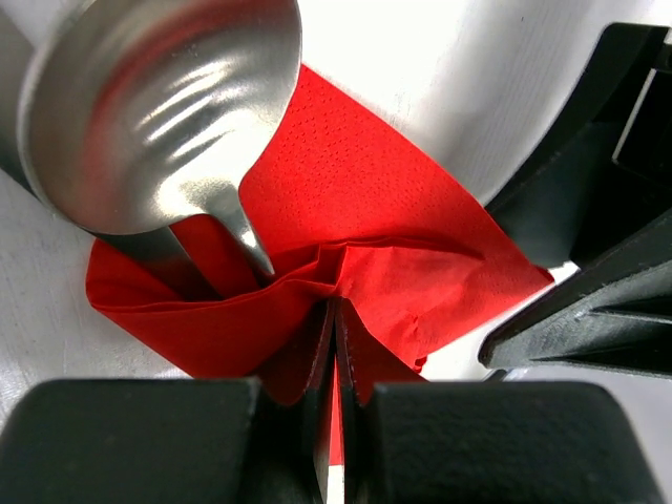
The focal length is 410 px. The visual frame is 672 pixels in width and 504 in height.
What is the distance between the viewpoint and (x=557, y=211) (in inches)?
6.77

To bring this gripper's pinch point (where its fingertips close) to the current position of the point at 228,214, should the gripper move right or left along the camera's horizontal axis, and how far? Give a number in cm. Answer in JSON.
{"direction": "left", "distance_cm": 2.3}

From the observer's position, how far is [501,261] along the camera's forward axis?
16.6 centimetres

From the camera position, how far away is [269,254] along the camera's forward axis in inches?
4.50

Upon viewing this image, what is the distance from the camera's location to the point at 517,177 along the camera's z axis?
16.7 centimetres

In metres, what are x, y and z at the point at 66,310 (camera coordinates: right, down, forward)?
(-0.062, 0.012, 0.093)

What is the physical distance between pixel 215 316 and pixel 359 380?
0.151 feet

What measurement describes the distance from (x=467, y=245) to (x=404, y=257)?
30 millimetres

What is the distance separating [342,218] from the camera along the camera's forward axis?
0.12m

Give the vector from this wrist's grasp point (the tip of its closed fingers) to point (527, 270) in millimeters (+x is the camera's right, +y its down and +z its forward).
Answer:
(78, -12, 16)

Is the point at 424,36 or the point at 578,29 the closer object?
the point at 424,36

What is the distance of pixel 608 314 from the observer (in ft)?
0.43

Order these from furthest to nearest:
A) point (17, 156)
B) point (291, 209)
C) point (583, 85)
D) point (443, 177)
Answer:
1. point (583, 85)
2. point (443, 177)
3. point (291, 209)
4. point (17, 156)

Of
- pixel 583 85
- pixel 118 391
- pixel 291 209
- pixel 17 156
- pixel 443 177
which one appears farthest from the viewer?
pixel 583 85

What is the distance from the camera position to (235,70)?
7.4cm

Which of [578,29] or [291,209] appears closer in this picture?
[291,209]

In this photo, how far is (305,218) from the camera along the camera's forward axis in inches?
4.56

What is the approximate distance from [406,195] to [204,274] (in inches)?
2.63

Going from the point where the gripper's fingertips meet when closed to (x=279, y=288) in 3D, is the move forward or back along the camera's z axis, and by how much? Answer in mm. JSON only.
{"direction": "back", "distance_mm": 36}

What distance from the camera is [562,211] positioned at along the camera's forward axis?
0.566 feet

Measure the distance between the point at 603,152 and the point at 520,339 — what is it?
86 mm

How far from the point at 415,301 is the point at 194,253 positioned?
0.10 metres

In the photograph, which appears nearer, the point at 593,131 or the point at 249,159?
the point at 249,159

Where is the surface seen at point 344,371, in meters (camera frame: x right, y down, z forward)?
(0.001, 0.023, 0.085)

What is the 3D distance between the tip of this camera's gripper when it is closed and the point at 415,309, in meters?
0.04

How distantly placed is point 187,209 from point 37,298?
38mm

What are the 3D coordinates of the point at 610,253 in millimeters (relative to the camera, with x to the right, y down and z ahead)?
(86, -2, 129)
